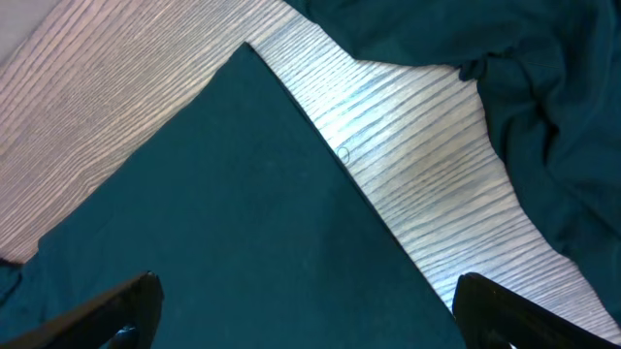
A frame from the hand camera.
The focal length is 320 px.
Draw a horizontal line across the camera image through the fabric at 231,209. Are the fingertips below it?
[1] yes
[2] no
[1]
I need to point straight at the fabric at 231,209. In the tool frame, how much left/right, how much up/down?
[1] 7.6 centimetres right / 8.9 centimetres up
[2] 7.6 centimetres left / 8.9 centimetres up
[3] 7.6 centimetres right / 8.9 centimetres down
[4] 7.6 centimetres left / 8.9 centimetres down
[4]
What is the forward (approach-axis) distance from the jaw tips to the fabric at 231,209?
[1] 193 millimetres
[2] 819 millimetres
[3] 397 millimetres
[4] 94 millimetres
[1]
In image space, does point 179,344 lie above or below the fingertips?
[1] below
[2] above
[1]
